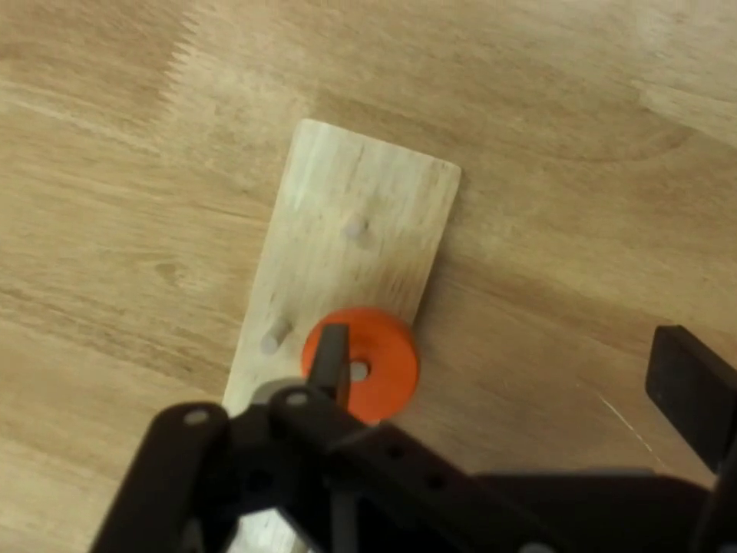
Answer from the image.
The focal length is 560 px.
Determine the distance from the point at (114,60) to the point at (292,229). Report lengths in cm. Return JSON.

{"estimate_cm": 7.8}

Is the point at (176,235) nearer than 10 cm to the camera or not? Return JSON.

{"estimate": false}

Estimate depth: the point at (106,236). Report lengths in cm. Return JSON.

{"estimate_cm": 19.7}

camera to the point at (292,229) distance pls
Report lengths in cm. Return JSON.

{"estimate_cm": 18.2}

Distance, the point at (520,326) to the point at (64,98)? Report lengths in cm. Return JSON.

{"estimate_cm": 17.0}

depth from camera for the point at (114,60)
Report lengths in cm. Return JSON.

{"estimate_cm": 18.5}

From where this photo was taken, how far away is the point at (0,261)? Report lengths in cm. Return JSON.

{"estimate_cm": 20.1}

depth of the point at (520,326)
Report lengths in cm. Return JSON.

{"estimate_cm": 19.6}

